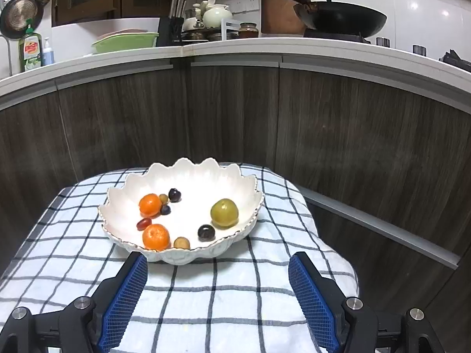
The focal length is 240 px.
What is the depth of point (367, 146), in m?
0.446
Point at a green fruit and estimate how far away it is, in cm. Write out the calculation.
Location: (224, 213)
Edges: (221, 199), (227, 229)
Size in the image = √((227 - 221)² + (229 - 199)²) = 31 px
Real size ≈ 5.1 cm
Distance from the camera = focal length × real size / size in the image = 240 × 5.1 / 31 = 39.5 cm
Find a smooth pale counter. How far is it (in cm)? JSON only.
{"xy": [234, 50], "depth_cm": 56.8}
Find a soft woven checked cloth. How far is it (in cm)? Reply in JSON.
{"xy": [215, 310], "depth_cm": 27.5}
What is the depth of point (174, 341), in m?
0.235
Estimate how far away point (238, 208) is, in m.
0.441
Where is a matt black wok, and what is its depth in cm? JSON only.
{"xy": [343, 17], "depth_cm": 47.8}
